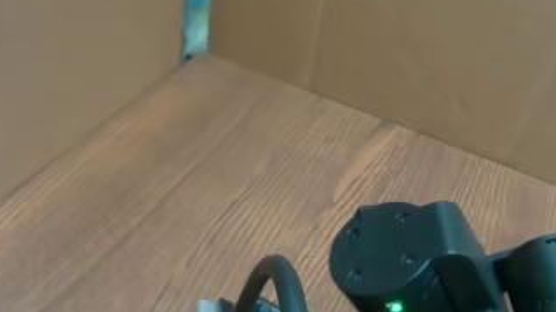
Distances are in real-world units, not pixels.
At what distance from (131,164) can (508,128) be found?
0.611 meters

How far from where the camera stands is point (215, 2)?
105.5 cm

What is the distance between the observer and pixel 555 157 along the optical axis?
0.924 metres

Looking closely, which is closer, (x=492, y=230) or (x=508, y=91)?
(x=492, y=230)

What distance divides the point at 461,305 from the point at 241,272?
1.522 ft

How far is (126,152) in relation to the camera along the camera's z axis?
86.5cm

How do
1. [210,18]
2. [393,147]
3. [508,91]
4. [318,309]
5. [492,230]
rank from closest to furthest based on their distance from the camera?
[318,309] → [492,230] → [508,91] → [393,147] → [210,18]

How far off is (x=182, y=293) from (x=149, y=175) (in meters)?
0.219

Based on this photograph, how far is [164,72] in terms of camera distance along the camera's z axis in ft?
3.383

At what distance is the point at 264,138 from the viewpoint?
3.083ft

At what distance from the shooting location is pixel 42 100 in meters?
0.763

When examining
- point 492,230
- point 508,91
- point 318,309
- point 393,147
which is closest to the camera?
point 318,309

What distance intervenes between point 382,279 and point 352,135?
726 mm

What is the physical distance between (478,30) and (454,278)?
0.691 m

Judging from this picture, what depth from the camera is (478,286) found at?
270 mm

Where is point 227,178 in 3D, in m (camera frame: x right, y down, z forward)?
(-0.074, 0.034, 0.851)

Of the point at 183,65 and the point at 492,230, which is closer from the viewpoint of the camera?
the point at 492,230

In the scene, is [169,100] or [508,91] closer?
[508,91]

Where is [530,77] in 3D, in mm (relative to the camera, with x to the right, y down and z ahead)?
(398, -124, 874)

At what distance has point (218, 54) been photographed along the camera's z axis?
1.115 m

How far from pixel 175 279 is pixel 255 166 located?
24.7 cm

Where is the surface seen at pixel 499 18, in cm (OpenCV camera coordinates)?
(33.6, -20.8, 84.8)

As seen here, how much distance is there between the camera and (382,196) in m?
0.868
